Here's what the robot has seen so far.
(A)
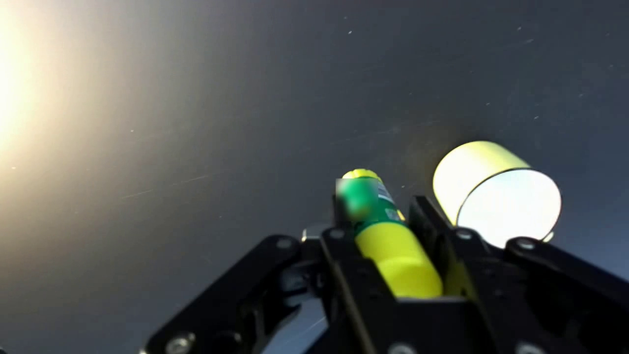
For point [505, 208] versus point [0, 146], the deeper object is point [0, 146].
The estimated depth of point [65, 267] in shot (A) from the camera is 453 millimeters.
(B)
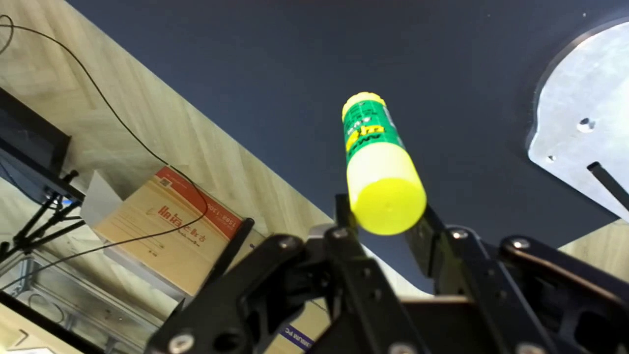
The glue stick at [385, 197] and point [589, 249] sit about 1595 millimeters from each other.
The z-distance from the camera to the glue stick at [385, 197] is 141 millimeters.
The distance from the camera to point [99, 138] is 1610 millimeters.
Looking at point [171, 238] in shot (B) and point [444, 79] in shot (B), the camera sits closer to point [444, 79] in shot (B).
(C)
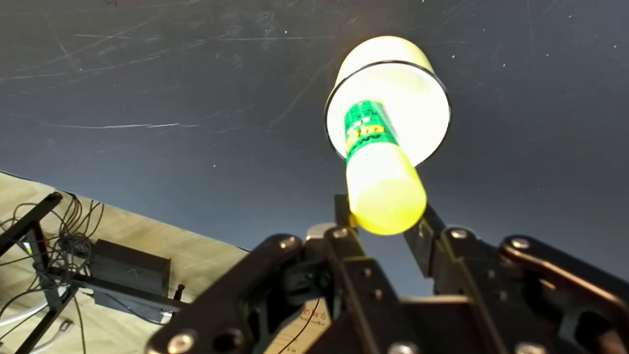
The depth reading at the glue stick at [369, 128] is 178 millimeters.
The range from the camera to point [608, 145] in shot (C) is 356 millimeters.
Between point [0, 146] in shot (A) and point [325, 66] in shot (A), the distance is 348 millimeters.
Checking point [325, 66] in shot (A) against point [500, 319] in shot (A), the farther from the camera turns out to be point [325, 66] in shot (A).
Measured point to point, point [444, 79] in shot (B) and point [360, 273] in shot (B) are 350 millimeters apart.
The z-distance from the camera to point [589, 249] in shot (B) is 1357 millimeters.
